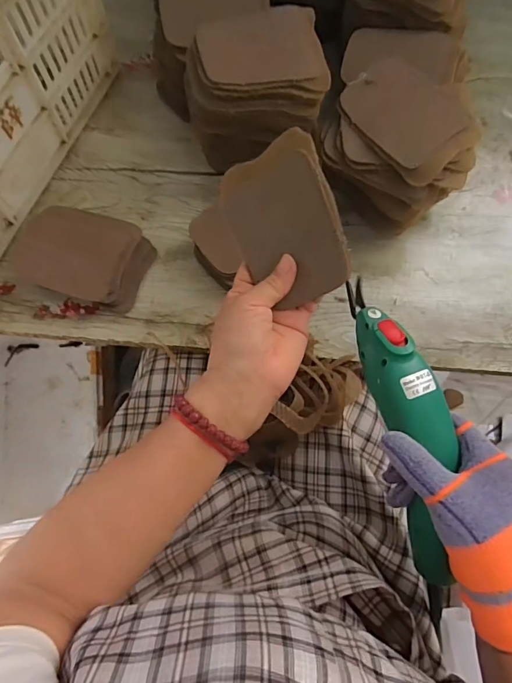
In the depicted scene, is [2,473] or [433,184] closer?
[433,184]

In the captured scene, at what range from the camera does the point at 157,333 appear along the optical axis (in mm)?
457

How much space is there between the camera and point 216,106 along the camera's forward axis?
0.42 meters

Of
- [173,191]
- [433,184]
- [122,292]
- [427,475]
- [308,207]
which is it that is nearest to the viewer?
[427,475]

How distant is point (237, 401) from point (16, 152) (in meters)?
0.38

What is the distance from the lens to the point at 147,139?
0.54m

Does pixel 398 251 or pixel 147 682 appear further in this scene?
pixel 398 251

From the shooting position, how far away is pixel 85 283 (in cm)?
44.4

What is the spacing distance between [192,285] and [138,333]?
7.9cm

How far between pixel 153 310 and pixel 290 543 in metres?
0.27

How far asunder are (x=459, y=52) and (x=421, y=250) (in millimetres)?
220

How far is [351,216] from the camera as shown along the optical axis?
0.51 metres

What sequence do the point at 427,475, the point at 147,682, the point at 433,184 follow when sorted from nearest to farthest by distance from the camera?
the point at 147,682, the point at 427,475, the point at 433,184

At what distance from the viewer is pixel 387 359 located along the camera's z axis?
1.016 feet

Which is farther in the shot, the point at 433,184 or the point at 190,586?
the point at 433,184

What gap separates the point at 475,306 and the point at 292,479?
0.28 m

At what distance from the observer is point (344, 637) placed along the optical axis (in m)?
0.25

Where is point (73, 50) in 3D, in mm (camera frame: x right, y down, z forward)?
(-205, -326, 487)

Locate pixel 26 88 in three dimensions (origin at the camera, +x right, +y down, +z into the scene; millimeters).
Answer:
(-235, -259, 445)

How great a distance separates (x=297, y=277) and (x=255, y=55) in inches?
9.23

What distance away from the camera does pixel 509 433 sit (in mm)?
950

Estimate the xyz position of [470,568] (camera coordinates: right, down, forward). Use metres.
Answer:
(0.138, 0.145, 0.278)

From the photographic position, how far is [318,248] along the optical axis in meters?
0.34
